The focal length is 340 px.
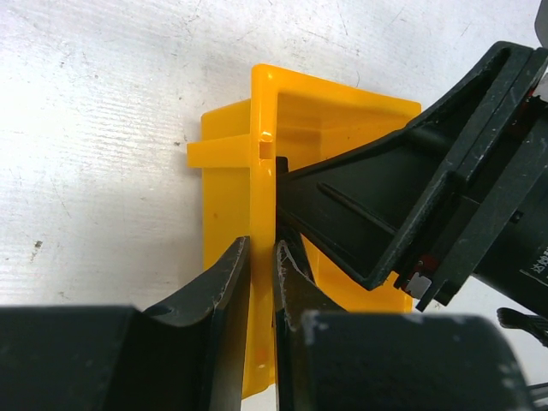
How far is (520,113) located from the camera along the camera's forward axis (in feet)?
0.397

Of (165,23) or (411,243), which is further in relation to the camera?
(165,23)

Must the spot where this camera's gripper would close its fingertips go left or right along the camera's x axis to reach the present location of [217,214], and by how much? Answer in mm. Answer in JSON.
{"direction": "left", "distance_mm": 27}

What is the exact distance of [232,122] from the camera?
16.7 cm

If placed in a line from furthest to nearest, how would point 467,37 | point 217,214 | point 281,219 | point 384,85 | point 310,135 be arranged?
point 467,37 > point 384,85 > point 310,135 > point 217,214 > point 281,219

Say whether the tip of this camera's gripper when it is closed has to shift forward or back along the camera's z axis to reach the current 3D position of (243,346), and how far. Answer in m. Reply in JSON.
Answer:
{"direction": "back", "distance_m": 0.025}

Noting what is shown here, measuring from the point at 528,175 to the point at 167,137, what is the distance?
0.185 metres

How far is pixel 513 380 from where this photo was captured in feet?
0.098

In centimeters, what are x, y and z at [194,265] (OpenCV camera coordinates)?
(-5.2, 3.7, 22.7)

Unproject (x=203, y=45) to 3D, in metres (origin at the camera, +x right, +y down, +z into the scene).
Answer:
(-0.044, -0.106, 0.216)

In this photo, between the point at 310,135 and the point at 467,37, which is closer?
the point at 310,135

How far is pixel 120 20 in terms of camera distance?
0.637 ft

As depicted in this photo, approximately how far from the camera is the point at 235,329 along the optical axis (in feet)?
0.319

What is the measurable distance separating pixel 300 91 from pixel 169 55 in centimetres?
10.8

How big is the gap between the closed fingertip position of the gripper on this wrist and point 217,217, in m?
0.053

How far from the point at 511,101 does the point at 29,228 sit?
0.759ft

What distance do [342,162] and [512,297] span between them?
0.088m

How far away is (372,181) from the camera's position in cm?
14.6

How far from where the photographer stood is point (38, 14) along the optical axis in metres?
0.178

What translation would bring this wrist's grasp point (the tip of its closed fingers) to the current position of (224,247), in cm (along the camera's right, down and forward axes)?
(-2.2, 0.5, 4.0)

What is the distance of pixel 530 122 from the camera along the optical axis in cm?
12.2

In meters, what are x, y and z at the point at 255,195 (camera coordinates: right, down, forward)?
(-0.007, -0.006, 0.139)

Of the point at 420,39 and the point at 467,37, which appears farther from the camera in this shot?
the point at 467,37

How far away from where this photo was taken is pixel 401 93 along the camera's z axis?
0.291 m

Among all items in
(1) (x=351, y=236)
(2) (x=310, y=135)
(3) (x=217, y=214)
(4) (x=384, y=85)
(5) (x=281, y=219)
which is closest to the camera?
(1) (x=351, y=236)

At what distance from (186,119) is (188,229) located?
7.2 centimetres

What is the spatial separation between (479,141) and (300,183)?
79 millimetres
